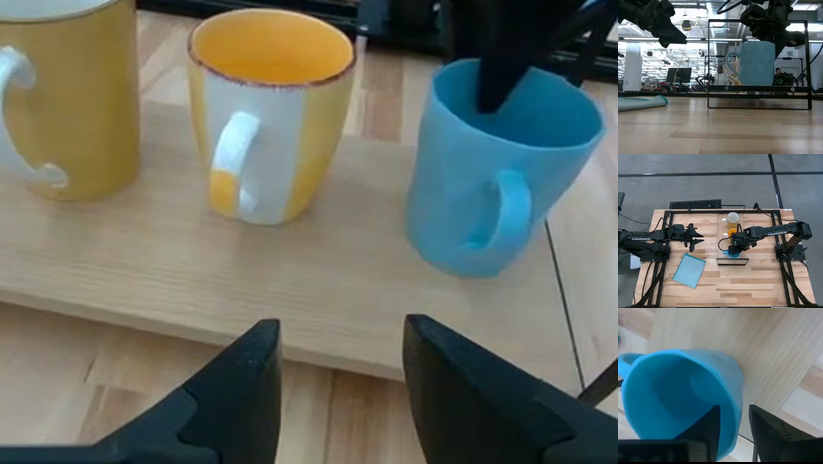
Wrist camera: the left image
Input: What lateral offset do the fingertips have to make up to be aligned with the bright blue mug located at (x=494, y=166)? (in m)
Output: 0.089 to the right
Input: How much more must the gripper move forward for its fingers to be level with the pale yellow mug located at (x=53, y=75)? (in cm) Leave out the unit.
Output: 17.7
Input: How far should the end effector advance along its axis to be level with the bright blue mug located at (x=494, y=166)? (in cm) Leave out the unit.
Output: 16.4
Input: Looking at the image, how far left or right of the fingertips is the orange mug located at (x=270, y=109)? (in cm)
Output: 2.1 to the left
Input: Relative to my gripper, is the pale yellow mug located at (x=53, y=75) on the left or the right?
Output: left
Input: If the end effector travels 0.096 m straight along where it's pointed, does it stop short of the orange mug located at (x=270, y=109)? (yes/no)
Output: yes
